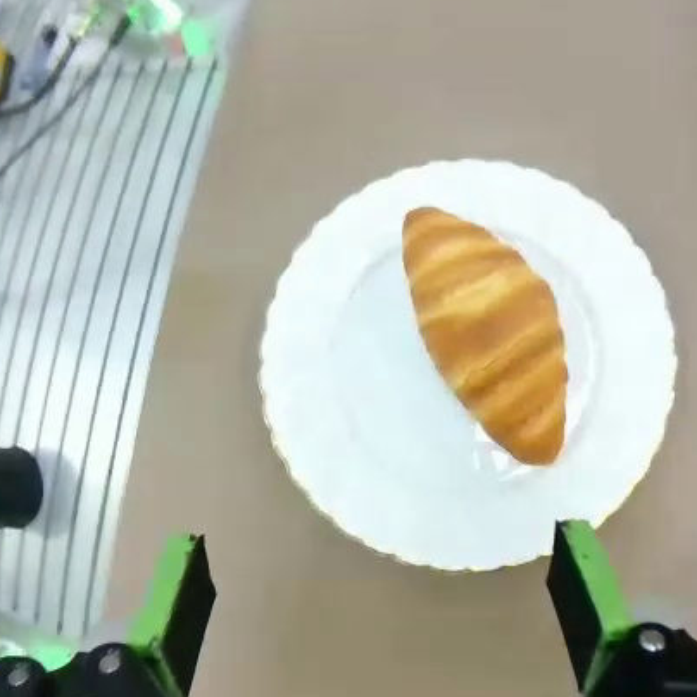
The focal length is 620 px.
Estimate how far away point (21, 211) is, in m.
0.604
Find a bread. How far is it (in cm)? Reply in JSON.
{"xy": [489, 333], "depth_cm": 28.5}
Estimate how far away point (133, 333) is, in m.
0.548
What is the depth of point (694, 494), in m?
0.296
